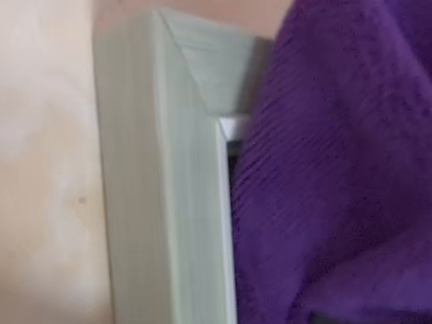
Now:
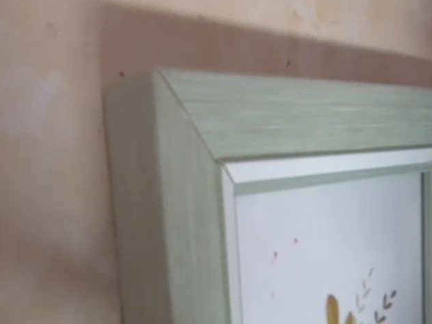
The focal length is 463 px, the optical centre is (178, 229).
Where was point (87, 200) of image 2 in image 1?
[79, 58]
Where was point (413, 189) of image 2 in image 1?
hidden
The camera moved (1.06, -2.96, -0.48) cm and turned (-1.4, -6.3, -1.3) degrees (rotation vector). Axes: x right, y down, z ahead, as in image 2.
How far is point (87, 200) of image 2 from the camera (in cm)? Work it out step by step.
Same point in image 1: (79, 58)
Lens distortion: small, but non-square pixels can throw off triangulation
Depth ≈ 10.0 cm
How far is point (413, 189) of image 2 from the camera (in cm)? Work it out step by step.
Same point in image 1: hidden, so can't triangulate
Depth ≈ 15.4 cm
